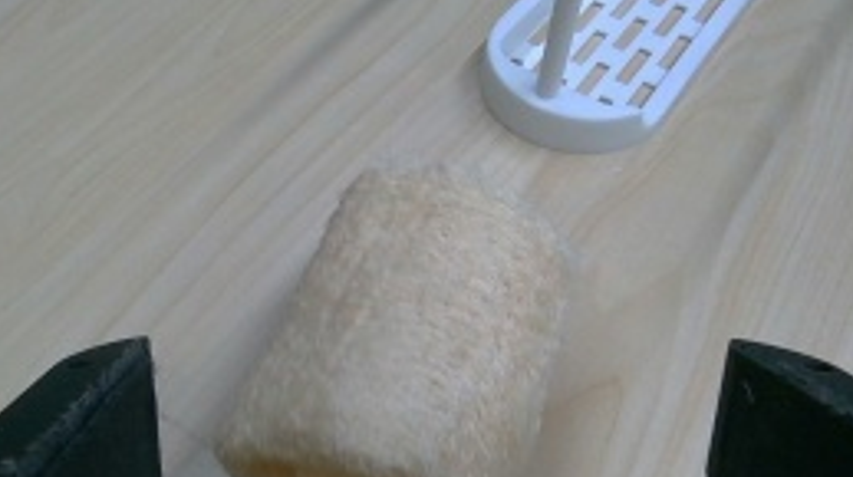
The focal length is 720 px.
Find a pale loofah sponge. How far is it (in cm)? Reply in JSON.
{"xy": [380, 435], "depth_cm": 12.7}
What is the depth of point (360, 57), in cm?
26.9
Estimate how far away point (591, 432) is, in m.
0.191
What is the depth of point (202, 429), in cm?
19.5
